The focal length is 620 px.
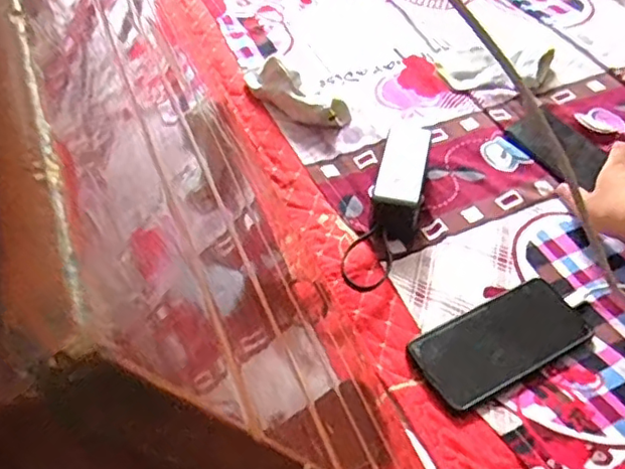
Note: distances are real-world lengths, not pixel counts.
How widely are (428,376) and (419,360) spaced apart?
0.016 m

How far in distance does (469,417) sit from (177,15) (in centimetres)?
74.8

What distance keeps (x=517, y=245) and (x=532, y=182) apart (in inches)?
4.19

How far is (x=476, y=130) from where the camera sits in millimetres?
755

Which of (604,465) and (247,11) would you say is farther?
(247,11)

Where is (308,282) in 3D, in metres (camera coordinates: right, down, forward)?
(-0.004, 0.047, 0.606)

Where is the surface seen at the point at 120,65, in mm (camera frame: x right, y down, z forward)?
(-329, -289, 1060)

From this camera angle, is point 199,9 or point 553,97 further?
point 199,9

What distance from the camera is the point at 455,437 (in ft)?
1.640

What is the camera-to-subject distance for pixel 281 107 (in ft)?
2.514

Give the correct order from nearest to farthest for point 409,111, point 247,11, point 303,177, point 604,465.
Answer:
point 604,465, point 303,177, point 409,111, point 247,11

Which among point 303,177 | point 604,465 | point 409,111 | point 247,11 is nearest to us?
point 604,465

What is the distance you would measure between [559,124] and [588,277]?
0.765ft

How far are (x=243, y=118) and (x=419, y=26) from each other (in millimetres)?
324

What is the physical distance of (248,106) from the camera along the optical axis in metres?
0.780

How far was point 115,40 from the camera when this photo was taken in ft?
3.529

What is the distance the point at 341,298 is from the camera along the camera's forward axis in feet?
1.929

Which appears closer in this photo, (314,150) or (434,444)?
(434,444)

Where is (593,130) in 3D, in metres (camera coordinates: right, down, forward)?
(0.343, -0.127, 0.759)

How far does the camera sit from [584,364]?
1.806 ft

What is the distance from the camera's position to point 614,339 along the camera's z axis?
1.850 ft

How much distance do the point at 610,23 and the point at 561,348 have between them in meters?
0.561

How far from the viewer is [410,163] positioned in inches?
25.77
